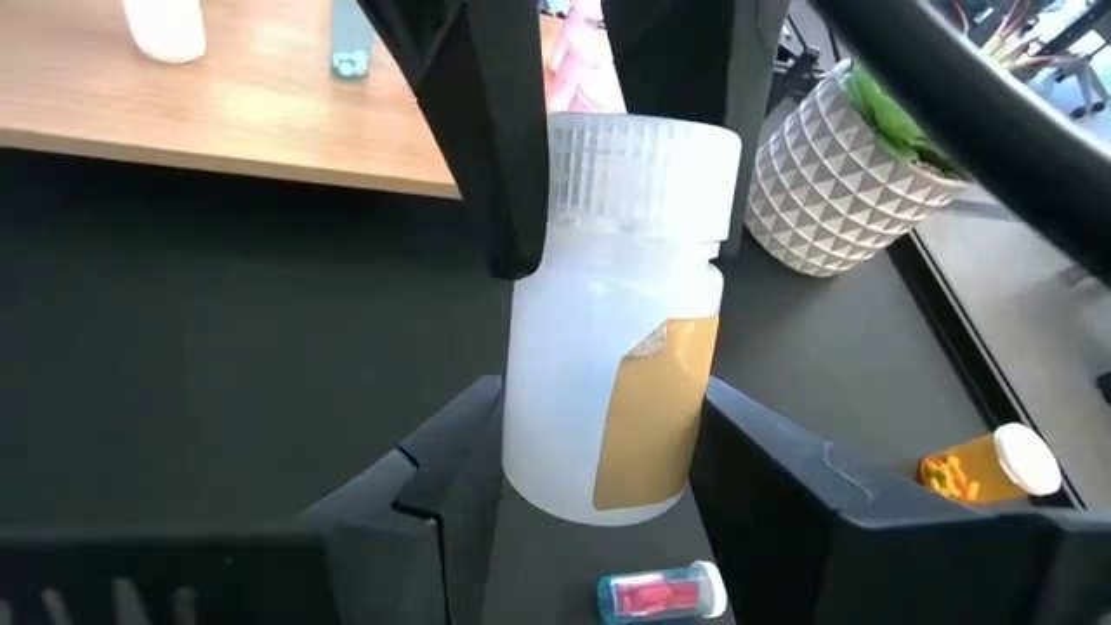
Compute the real length of the white bottle at (618, 297). [centimetres] A rough figure will do.
=> 6 centimetres.
What's the actual width across the white bottle at (618, 297)? [centimetres] A rough figure will do.
=> 3 centimetres.
Can you estimate how far the pink bottle at (584, 92) is from the white bottle at (618, 297)? [centimetres] A rough figure will do.
=> 34 centimetres.
please estimate depth for the pink bottle at (584, 92)
[centimetres] A rough figure will do.
=> 39 centimetres.
